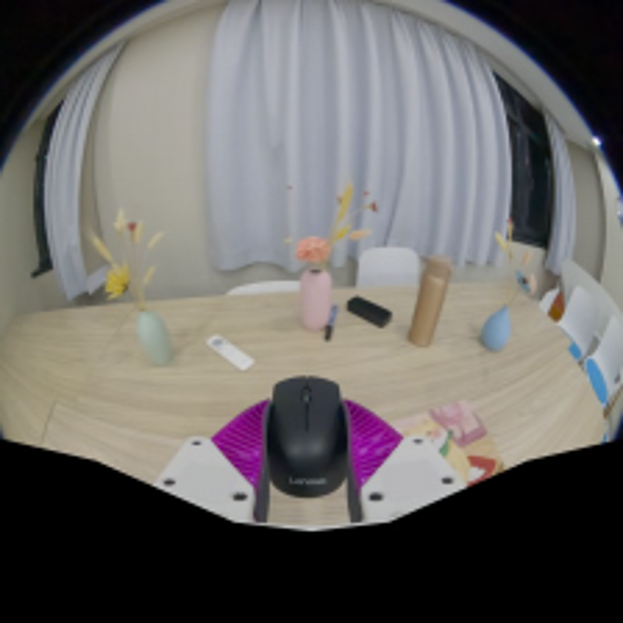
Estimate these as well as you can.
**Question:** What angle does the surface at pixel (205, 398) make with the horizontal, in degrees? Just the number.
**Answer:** 0

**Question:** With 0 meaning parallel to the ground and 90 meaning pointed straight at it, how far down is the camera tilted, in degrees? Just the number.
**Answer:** 32

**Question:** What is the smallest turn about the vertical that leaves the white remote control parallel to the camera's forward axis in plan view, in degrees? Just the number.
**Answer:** 52

